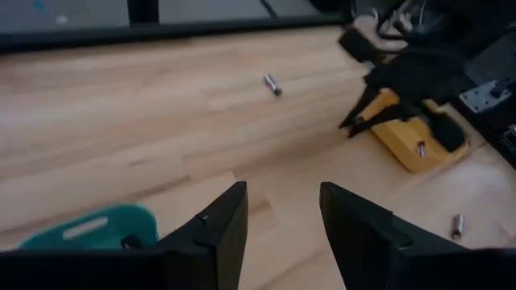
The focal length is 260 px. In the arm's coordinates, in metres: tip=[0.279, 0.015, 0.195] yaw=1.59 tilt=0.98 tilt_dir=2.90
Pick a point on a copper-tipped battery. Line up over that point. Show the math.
Copper-tipped battery: pixel (457, 225)
Spot straight below the gripper: (200, 266)
Offset right in the picture ≈ 0.371 m
Offset up in the picture ≈ 0.071 m
Picture right, in the arm's axes = (cos(yaw), sin(yaw)) = (cos(1.59), sin(1.59)) = (-0.019, 1.000)
Picture up, in the arm's axes = (-sin(yaw), cos(yaw)) = (-1.000, -0.019)
Move = offset right × picture right + offset up × picture up = 0.371 × (-0.019, 1.000) + 0.071 × (-1.000, -0.019) = (-0.078, 0.370) m
Goal = tip + move = (0.279, 0.015) + (-0.078, 0.370) = (0.201, 0.385) m
Distance to move = √((-0.078)² + 0.370²) = 0.378 m
Lined up before the move (within 0.02 m)? 0.378 ≥ 0.02, so no
